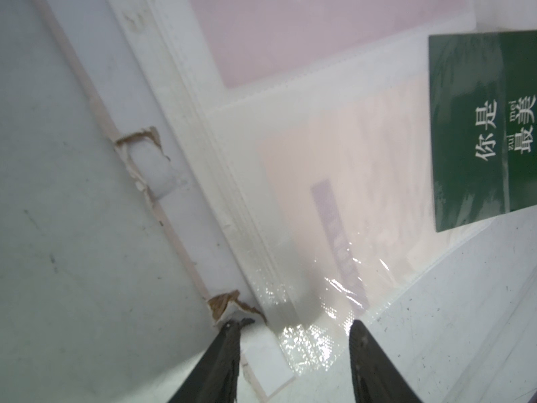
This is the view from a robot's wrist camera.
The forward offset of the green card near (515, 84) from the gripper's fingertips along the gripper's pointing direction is 8 centimeters.
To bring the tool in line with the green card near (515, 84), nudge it right.
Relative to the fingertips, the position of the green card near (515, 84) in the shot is higher.
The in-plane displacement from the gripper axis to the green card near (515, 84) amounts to 13 centimeters to the right and 9 centimeters up.
